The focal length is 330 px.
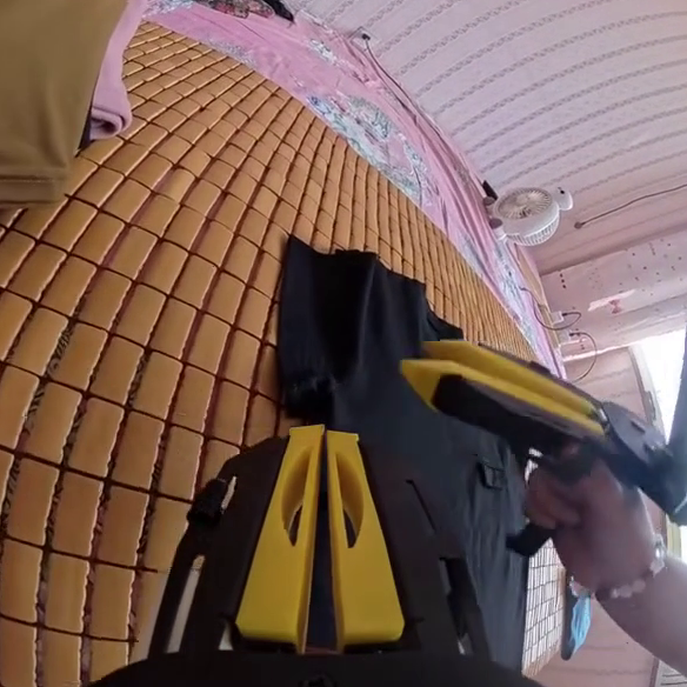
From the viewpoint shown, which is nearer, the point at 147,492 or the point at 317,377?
the point at 147,492

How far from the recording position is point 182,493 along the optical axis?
0.139m

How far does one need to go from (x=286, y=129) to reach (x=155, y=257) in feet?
0.879

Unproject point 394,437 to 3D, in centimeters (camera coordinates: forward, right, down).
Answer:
(27.1, 4.4, 7.8)

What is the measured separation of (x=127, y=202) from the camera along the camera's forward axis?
0.599 feet

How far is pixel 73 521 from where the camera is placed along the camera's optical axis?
0.098m

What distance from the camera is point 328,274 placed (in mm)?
280

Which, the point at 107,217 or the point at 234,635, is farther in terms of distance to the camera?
the point at 107,217

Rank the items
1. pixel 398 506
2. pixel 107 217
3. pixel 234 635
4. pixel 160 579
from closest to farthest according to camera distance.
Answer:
pixel 234 635
pixel 398 506
pixel 160 579
pixel 107 217

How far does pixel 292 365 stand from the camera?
0.220 m

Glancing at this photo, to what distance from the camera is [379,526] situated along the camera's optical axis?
2.91 inches

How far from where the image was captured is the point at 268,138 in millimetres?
324

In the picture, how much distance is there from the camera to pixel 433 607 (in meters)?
0.052

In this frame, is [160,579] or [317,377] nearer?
[160,579]

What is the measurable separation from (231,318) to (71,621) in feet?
0.615

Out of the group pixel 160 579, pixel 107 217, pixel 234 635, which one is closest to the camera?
pixel 234 635

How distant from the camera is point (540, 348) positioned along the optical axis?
3.051ft

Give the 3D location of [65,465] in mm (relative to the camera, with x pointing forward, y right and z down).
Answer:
(106, -122, 45)

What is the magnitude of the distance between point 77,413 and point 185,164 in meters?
0.202

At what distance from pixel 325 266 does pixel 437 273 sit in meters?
0.254

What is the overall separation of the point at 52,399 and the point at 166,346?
67 mm

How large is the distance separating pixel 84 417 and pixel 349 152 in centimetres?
47.8

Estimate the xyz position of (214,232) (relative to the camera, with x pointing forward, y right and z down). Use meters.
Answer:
(0.222, -0.088, -0.081)
